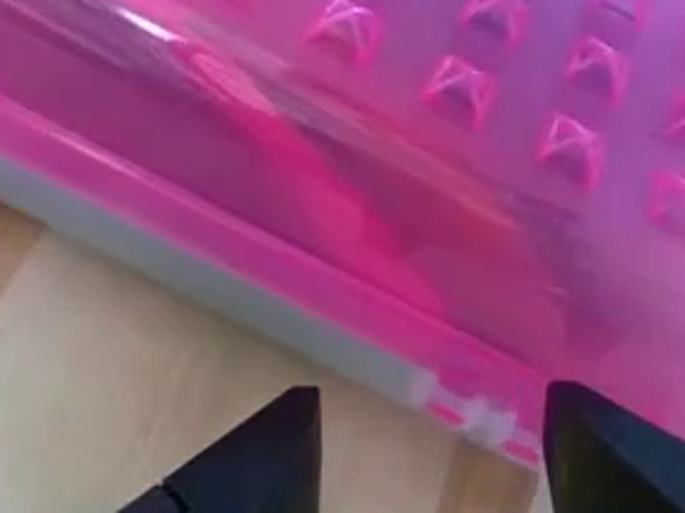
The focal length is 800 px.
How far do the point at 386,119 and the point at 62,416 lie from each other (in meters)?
0.078

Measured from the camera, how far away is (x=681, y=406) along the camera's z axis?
106mm

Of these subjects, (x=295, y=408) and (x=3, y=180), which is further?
(x=3, y=180)

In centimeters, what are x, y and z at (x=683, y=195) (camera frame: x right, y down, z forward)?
(4.8, -0.9, 10.9)

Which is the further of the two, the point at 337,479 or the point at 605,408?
the point at 337,479

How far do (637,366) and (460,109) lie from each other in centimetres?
4.2

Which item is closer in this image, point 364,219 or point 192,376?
point 364,219

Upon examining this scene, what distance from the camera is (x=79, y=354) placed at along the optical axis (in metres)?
0.144

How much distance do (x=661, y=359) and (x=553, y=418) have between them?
0.72 inches

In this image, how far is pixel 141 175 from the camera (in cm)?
11.3

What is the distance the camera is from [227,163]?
0.358ft

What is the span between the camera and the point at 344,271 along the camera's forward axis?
113mm

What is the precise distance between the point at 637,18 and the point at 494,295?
5.3 cm

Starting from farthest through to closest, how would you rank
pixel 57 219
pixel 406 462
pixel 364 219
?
pixel 406 462 > pixel 57 219 > pixel 364 219

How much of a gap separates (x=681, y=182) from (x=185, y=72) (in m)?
0.069

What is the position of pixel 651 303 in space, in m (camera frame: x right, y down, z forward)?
(0.041, 0.006, 0.103)

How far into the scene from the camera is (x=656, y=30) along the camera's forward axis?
125 millimetres

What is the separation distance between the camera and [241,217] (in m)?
0.113

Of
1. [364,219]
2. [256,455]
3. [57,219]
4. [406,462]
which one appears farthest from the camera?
[406,462]

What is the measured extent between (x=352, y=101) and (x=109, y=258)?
70mm

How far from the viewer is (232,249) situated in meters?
0.115

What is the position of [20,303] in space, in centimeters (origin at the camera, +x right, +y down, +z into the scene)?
(-5.8, 0.9, 14.5)

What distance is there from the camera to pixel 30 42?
10.6cm
